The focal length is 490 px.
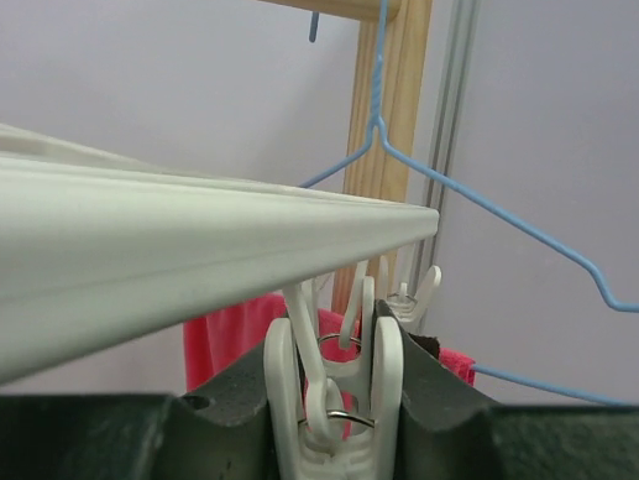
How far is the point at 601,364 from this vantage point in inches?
24.44

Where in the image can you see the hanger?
[124, 236]

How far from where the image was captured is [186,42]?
55.0 centimetres

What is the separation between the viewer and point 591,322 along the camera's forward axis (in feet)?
2.058

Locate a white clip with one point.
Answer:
(333,473)

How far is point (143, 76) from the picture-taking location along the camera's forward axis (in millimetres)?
533

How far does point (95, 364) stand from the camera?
23.29 inches

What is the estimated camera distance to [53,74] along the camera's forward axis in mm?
493

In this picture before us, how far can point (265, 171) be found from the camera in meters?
0.639

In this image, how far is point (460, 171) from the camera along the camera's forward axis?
2.571 feet

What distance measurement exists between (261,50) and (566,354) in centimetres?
57.5

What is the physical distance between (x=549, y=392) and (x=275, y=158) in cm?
51.3

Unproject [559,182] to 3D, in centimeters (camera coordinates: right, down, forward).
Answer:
(32.9, -7.9, 64.8)

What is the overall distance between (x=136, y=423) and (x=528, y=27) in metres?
0.764

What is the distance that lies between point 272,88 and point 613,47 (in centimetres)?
42.2

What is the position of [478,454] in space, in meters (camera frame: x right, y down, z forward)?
(0.012, 0.016, 0.036)

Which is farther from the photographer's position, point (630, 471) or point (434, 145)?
point (434, 145)

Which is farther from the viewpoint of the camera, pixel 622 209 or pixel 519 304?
pixel 519 304

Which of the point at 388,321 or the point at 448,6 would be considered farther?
the point at 448,6
